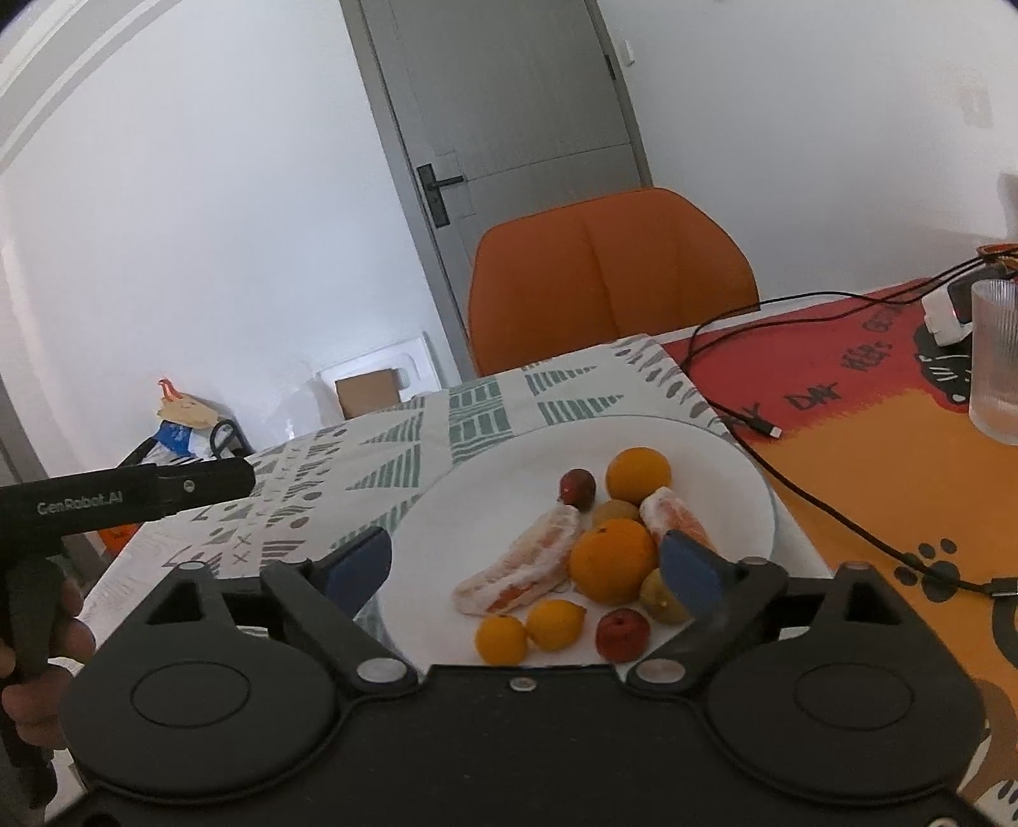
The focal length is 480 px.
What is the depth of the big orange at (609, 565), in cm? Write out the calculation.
Real span ≈ 4.3 cm
Edges: (589, 598), (637, 521)
Span in pixels = sqrt((637 - 589)^2 + (598 - 521)^2) = 91 px
Distance from the camera = focal length * real span / span in pixels = 480 * 4.3 / 91 = 22.7 cm
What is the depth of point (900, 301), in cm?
43.1
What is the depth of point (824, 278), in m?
0.818
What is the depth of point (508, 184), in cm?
152.4
